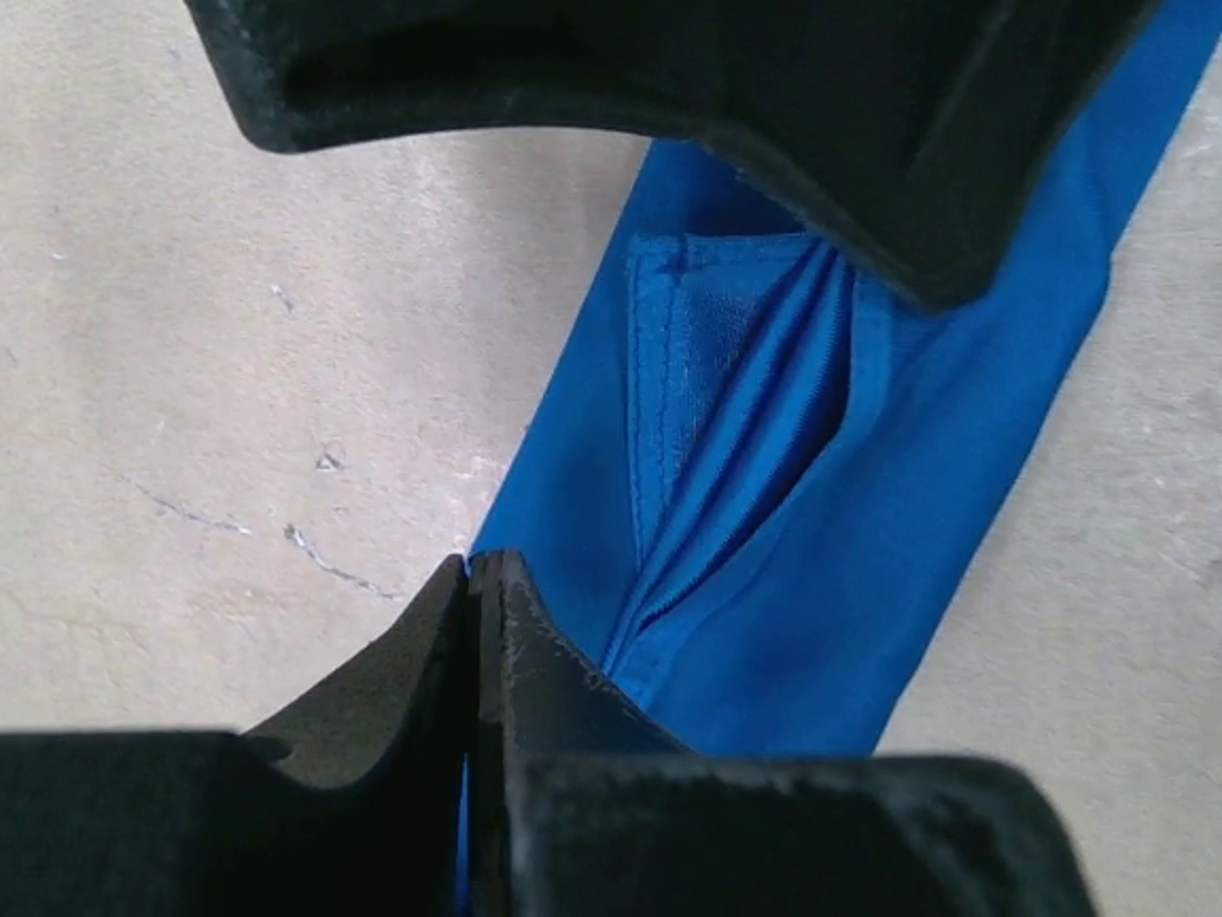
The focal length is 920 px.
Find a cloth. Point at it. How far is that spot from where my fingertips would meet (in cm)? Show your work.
Where the fingertips would meet: pixel (485, 571), depth ~ 14.8 cm
Cloth: pixel (779, 444), depth ~ 16.0 cm
Ahead = object depth - fingertip depth = 16.0 - 14.8 = 1.2 cm
Right of the fingertips ~ 5.1 cm
Down from the fingertips ~ -2.0 cm
Straight-line distance = sqrt(ahead**2 + right**2 + down**2) = sqrt(1.2**2 + 5.1**2 + (-2.0)**2) = 5.6 cm
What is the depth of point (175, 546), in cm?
21.6
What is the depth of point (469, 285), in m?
0.183
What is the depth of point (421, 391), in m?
0.191
